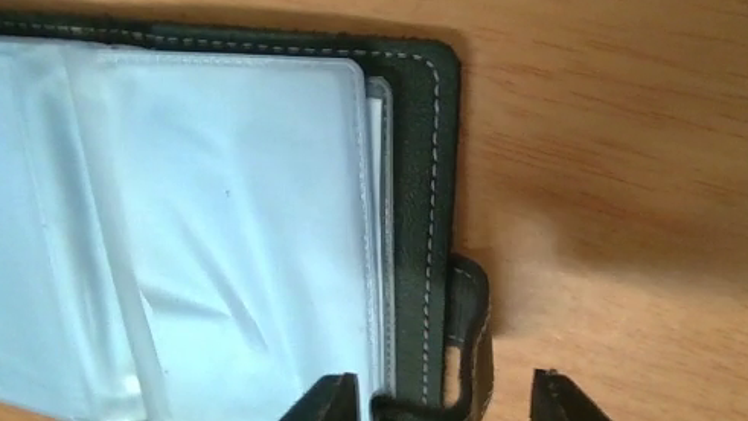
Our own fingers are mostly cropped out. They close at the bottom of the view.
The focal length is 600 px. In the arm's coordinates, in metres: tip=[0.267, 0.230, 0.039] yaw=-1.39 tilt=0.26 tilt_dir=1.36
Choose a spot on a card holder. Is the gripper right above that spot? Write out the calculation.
Card holder: pixel (436, 290)
Spot straight below the gripper: (474, 323)
Offset right in the image ≈ -0.008 m
Offset up in the image ≈ 0.008 m
Image right, in the arm's axes = (cos(yaw), sin(yaw)) = (cos(-1.39), sin(-1.39)) = (0.180, -0.984)
Image up, in the arm's axes = (-sin(yaw), cos(yaw)) = (0.984, 0.180)
Move = offset right × image right + offset up × image up = -0.008 × (0.180, -0.984) + 0.008 × (0.984, 0.180) = (0.006, 0.009) m
Goal = tip + move = (0.267, 0.230) + (0.006, 0.009) = (0.273, 0.239) m
Distance to move = √(0.006² + 0.009²) = 0.011 m
Lined up (within 0.02 m)? 0.011 < 0.02, so yes
